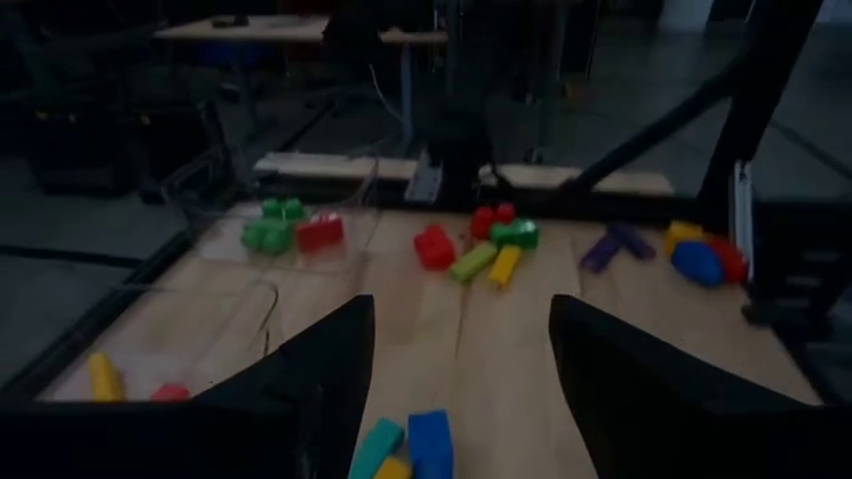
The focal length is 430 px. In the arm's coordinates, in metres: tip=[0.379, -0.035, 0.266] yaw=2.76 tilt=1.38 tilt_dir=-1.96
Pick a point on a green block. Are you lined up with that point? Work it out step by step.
Green block: at (481, 257)
Where the gripper would land if lowered vertically: below the image
Gap right in the image ≈ 0.058 m
Gap up in the image ≈ 0.384 m
Image right, in the arm's axes = (cos(yaw), sin(yaw)) = (cos(2.76), sin(2.76)) = (-0.928, 0.372)
Image up, in the arm's axes = (-sin(yaw), cos(yaw)) = (-0.372, -0.928)
Move = gap right * image right + gap up * image up = 0.058 * (-0.928, 0.372) + 0.384 * (-0.372, -0.928) = (-0.197, -0.335) m
Goal = tip + move = (0.379, -0.035) + (-0.197, -0.335) = (0.182, -0.370) m
Length of the move = sqrt((-0.197)^2 + (-0.335)^2) = 0.389 m
Lined up (within 0.02 m)? 0.389 >= 0.02, so no
